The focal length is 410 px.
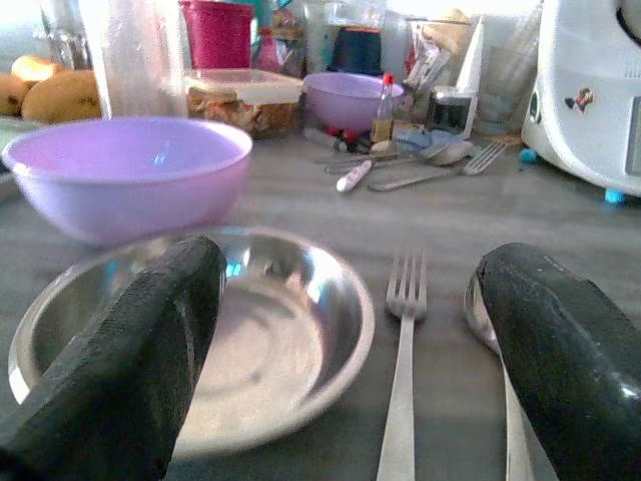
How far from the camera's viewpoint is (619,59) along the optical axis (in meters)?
0.420

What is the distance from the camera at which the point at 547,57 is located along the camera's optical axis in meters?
0.439

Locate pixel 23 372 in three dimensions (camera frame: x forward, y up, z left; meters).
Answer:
(0.133, -0.046, 0.097)

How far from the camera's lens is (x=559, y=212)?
376mm

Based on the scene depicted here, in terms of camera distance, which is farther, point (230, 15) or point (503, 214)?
point (230, 15)

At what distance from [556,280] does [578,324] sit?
0.013 meters

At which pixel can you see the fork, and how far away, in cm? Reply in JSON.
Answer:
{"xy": [401, 361], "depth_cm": 18.7}

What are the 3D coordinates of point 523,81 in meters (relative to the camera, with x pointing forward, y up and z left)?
(0.623, 0.234, -0.317)

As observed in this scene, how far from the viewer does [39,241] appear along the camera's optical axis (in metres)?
0.270

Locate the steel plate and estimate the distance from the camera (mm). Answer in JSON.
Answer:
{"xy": [271, 340], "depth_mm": 196}

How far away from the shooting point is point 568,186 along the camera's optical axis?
17.38 inches

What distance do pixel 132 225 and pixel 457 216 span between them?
0.841 ft

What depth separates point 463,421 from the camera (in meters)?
0.165

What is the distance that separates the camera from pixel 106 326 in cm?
6.1

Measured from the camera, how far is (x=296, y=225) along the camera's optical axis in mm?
313

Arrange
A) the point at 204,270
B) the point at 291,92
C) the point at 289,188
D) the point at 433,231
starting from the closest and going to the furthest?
the point at 204,270
the point at 433,231
the point at 289,188
the point at 291,92

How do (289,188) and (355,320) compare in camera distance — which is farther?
(289,188)

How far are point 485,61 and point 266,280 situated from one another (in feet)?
1.885

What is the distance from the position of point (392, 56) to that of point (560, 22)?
0.905 ft
